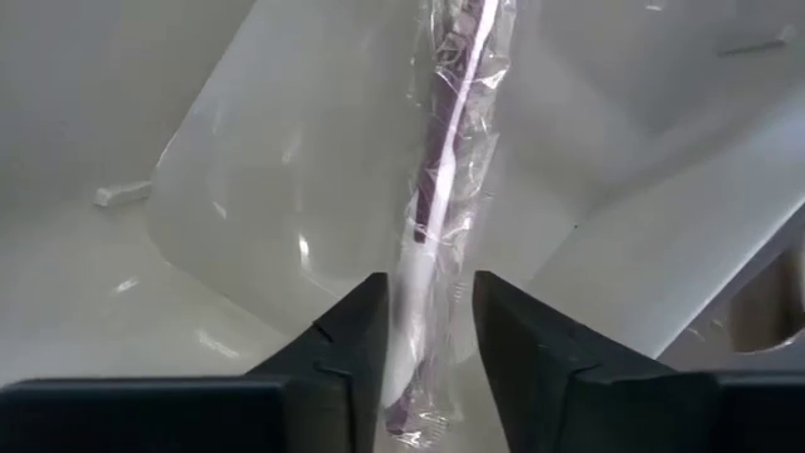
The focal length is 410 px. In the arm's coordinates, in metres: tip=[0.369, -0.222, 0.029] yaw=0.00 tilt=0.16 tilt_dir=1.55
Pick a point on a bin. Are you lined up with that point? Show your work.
Bin: at (239, 189)
Going straight down, the gripper lands at: (439, 288)
Gap right in the image ≈ -0.062 m
Gap up in the image ≈ 0.025 m
Image right, in the arm's axes = (cos(yaw), sin(yaw)) = (cos(0.00), sin(0.00)) = (1.000, 0.000)
Image up, in the arm's axes = (-sin(yaw), cos(yaw)) = (0.000, 1.000)
Move = gap right · image right + gap up · image up = -0.062 · (1.000, 0.000) + 0.025 · (0.000, 1.000) = (-0.062, 0.025) m
Target = tip + move = (0.369, -0.222) + (-0.062, 0.025) = (0.307, -0.197) m
Length of the move = √((-0.062)² + 0.025²) = 0.067 m
Lined up (within 0.02 m)? 0.067 ≥ 0.02, so no
